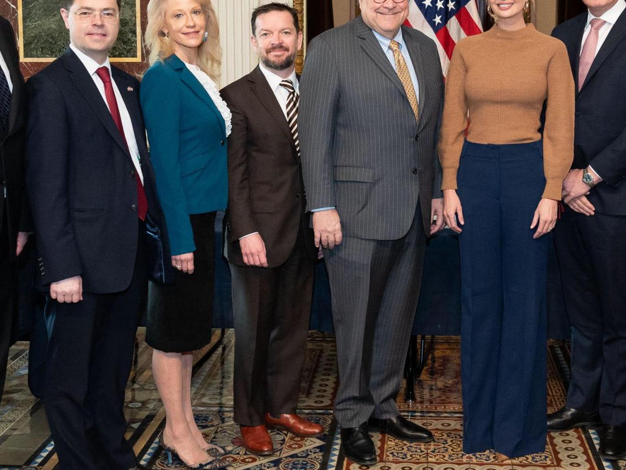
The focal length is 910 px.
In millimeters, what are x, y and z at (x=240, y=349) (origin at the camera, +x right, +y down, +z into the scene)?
(-258, 407, 3324)

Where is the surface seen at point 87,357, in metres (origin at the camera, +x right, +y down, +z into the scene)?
(-0.68, 0.37, 2.87)

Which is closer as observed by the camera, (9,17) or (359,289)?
(359,289)

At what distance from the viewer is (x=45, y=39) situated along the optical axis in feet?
20.0

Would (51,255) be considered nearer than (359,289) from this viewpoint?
Yes

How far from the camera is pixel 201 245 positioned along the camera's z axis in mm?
3106

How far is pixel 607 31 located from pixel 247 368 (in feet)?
5.78

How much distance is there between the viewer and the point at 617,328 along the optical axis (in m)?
3.24

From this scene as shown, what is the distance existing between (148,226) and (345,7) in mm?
6509

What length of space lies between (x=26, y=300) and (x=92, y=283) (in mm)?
1121

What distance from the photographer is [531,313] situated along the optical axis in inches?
124

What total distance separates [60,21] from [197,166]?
11.5 feet

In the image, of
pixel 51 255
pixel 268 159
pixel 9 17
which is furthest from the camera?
pixel 9 17

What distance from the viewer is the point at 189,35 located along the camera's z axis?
9.91ft

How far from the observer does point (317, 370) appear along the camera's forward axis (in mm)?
4361

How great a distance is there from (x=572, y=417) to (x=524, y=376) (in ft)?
1.47

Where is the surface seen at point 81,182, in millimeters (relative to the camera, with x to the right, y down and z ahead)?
(-674, -155, 2743)

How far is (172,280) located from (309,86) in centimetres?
79

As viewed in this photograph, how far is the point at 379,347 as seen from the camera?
11.0 feet

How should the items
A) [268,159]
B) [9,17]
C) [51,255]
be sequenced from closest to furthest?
[51,255]
[268,159]
[9,17]

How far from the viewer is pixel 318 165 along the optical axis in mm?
3068

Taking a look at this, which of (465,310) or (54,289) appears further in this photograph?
(465,310)

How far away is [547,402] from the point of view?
3.71 m
